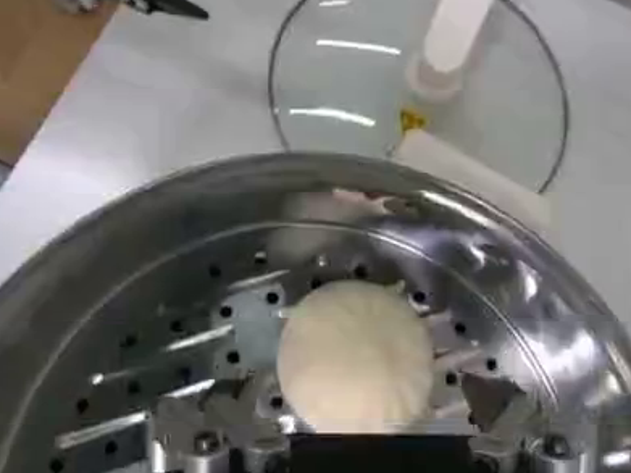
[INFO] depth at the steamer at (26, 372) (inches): 9.2
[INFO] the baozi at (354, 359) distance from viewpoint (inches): 9.0
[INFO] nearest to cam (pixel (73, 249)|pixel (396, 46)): pixel (73, 249)
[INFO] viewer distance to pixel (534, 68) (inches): 20.7
